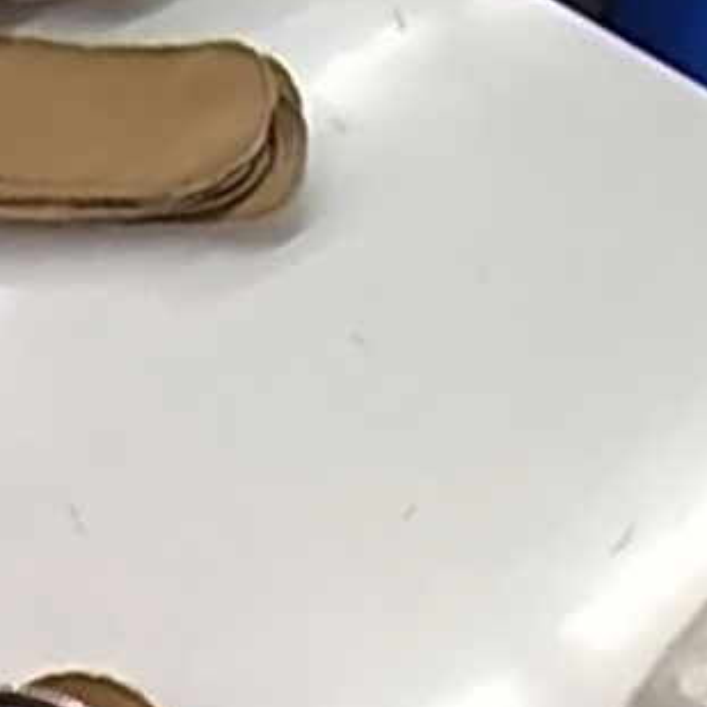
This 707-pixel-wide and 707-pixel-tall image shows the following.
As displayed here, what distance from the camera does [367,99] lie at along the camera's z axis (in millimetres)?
542

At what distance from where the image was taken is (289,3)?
57.8 centimetres

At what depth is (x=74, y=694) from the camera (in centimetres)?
33.7

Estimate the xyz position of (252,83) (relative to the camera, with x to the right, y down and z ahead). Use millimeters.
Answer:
(-34, -90, 491)

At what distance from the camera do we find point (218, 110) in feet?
1.59

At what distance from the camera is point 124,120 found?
48.6 centimetres

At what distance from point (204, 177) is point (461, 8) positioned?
0.540 ft

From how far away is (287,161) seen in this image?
0.48 metres

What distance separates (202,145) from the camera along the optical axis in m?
0.48

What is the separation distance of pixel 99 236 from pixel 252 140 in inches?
2.32

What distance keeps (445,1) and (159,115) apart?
150mm

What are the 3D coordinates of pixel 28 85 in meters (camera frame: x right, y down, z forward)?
(-0.110, -0.090, 0.492)

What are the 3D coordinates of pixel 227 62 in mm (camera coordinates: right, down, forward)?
(-43, -98, 499)

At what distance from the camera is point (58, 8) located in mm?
554

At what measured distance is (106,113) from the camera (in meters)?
0.49
